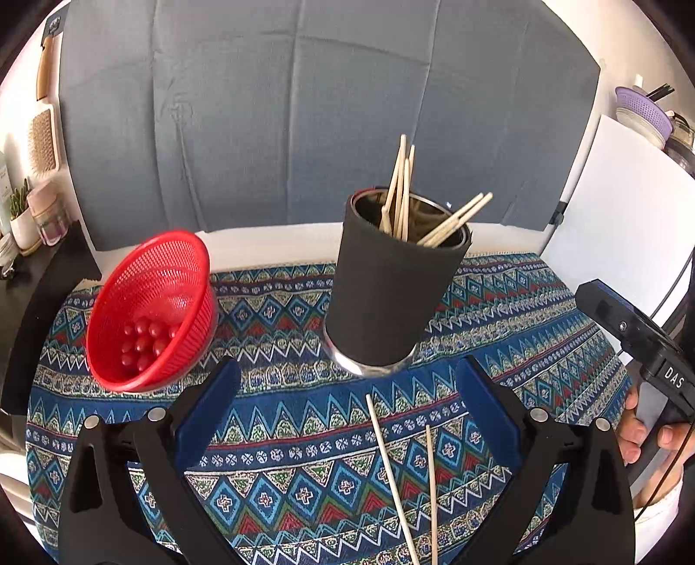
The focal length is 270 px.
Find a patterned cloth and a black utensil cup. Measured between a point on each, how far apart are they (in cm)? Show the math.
Patterned cloth: pixel (290, 477), depth ~ 18.3 cm
Black utensil cup: pixel (389, 283), depth ~ 19.5 cm
Offset in the image plane ~ 18.6 cm
Depth offset = 19.5 - 18.3 = 1.2 cm
Straight-line distance = sqrt(offset in the image plane**2 + depth offset**2) = sqrt(18.6**2 + 1.2**2) = 18.6 cm
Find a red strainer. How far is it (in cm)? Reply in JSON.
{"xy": [163, 281], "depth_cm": 27.4}
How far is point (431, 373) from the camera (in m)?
0.286
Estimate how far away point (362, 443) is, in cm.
21.8
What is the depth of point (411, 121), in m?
0.364
